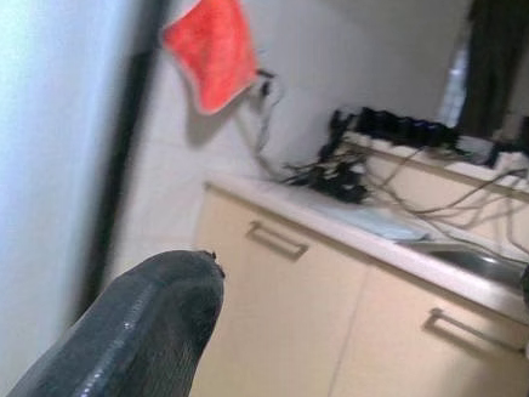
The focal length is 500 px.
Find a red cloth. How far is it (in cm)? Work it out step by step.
Position in the image: (210, 40)
Edges: (194, 6), (238, 93)
Apparent span = sqrt((238 - 194)**2 + (93 - 6)**2) = 97 px
Physical span ~ 20.7 cm
Depth = focal length * physical span / apparent span = 500 * 20.7 / 97 = 106.7 cm
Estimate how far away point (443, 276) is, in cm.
92.8
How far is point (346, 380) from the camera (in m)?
1.03
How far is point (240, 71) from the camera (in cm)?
117.1
